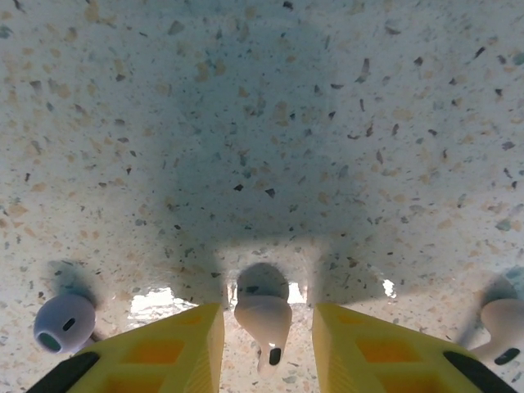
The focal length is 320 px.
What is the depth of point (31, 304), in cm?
9.9
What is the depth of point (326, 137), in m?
0.081
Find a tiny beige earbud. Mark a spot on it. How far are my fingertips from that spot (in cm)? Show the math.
Where the fingertips would meet: at (267, 318), depth ≈ 9.3 cm
Tiny beige earbud: at (264, 315), depth ≈ 8.7 cm
Forward = object depth - fingertip depth = 8.7 - 9.3 = -0.6 cm
Right of the fingertips ≈ -0.1 cm
Down from the fingertips ≈ -0.3 cm
Straight-line distance = √(forward² + right² + down²) = √((-0.6)² + (-0.1)² + (-0.3)²) = 0.7 cm
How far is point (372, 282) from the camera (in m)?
0.096
